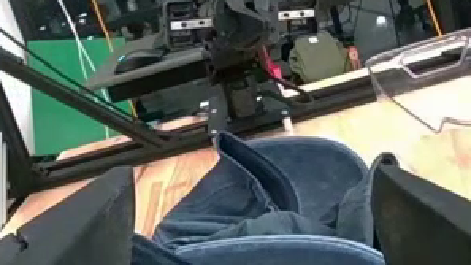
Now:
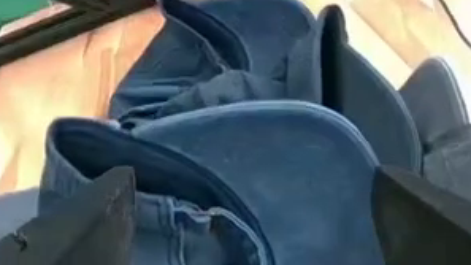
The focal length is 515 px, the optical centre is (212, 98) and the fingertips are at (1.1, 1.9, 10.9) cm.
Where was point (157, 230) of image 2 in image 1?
out of view
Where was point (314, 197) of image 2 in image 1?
out of view
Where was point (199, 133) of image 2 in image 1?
[242, 261]
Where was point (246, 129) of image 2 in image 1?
[291, 263]
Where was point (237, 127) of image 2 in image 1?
[281, 260]
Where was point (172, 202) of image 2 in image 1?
out of view
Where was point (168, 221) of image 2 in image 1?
out of view
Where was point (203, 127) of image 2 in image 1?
[247, 255]
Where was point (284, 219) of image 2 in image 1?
out of view
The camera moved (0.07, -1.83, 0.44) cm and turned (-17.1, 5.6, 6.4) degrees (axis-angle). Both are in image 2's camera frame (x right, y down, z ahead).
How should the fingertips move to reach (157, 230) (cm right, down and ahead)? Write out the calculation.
Match in image 1: out of view, so can't triangulate
Estimated depth ≈ 28.4 cm
Right of the camera = (x - centre x) * depth / focal length = (157 - 212) * 28.4 / 515 = -3.0 cm
Down from the camera = (y - centre y) * depth / focal length = (230 - 98) * 28.4 / 515 = 7.3 cm
From the fingertips = (right, down, depth) - fingertips = (-3.0, 7.3, 28.4) - (1.1, 1.9, 10.9) = (-4.1, 5.4, 17.5) cm
If I closed now, would that point be between the fingertips? no
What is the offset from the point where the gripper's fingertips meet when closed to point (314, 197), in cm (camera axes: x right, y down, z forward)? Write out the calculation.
Match in image 1: out of view, so can't triangulate
Estimated depth ≈ 29.0 cm
Right of the camera = (x - centre x) * depth / focal length = (314 - 212) * 29.0 / 515 = 5.7 cm
Down from the camera = (y - centre y) * depth / focal length = (197 - 98) * 29.0 / 515 = 5.6 cm
From the fingertips = (right, down, depth) - fingertips = (5.7, 5.6, 29.0) - (1.1, 1.9, 10.9) = (4.6, 3.7, 18.1) cm
If I closed now, would that point be between the fingertips? no
